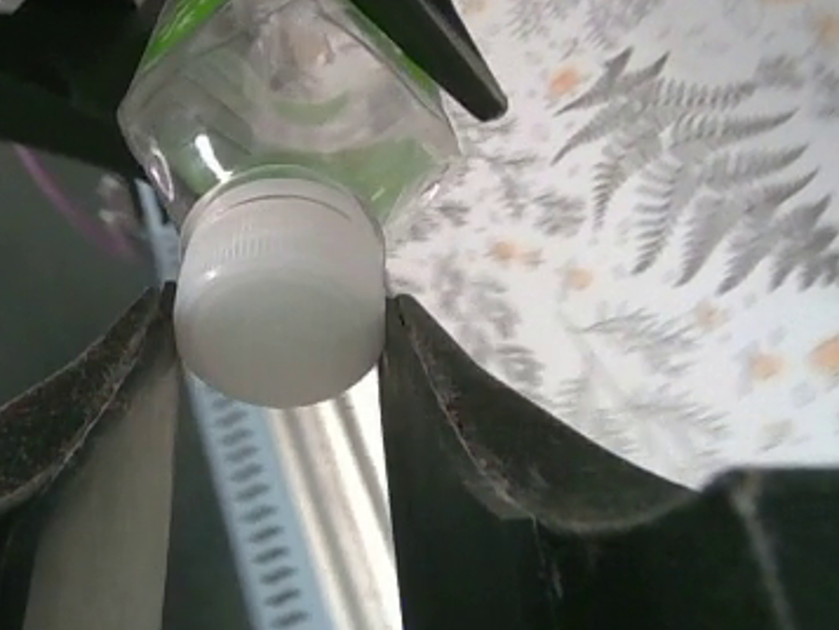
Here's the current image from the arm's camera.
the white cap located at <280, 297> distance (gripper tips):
17 millimetres
